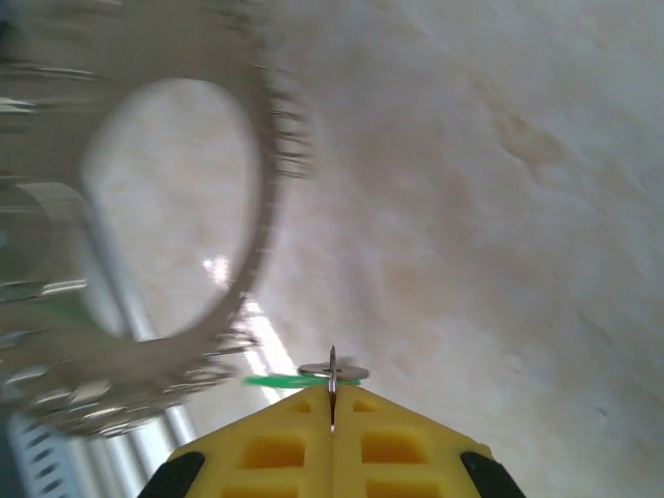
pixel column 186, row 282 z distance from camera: 11 inches
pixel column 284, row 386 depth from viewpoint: 10 inches
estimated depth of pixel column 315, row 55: 12 inches
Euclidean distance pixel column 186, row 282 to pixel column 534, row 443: 9 inches
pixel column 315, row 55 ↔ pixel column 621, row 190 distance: 9 inches
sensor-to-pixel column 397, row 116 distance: 11 inches
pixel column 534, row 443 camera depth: 9 inches
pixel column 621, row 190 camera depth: 9 inches
